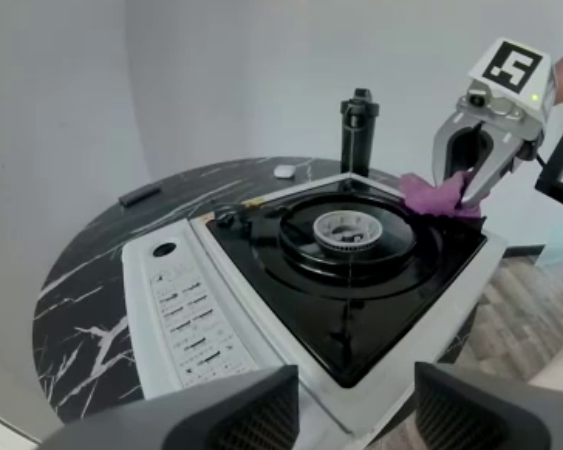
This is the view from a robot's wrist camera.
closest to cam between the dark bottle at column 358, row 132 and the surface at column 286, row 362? The surface at column 286, row 362.
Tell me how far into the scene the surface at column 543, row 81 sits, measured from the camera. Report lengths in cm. About 11.4 cm.
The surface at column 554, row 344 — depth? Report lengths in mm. About 575 mm.
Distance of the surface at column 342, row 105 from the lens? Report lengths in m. About 0.491 m.
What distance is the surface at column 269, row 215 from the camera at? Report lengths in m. About 0.242 m.
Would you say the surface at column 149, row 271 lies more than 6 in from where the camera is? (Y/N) Y.
